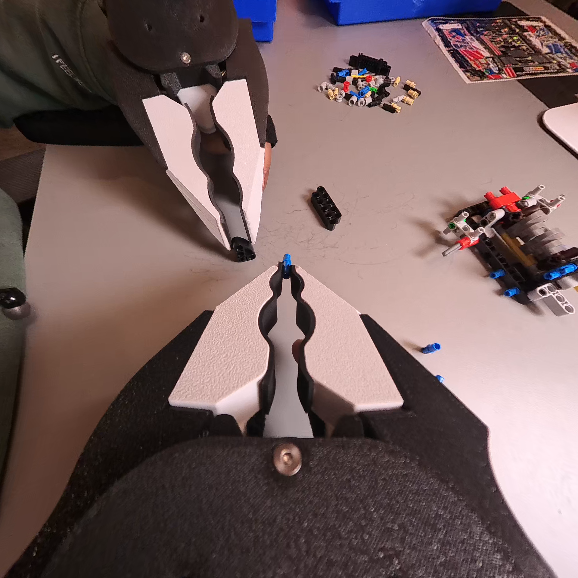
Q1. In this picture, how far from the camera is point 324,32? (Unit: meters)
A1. 0.359

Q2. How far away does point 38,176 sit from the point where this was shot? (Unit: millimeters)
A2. 318

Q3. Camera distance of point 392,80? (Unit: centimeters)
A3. 29.9

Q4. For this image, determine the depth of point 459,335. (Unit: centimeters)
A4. 17.3

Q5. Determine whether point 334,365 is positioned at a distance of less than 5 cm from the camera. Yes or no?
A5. no

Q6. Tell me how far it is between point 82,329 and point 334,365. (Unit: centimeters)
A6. 18.9

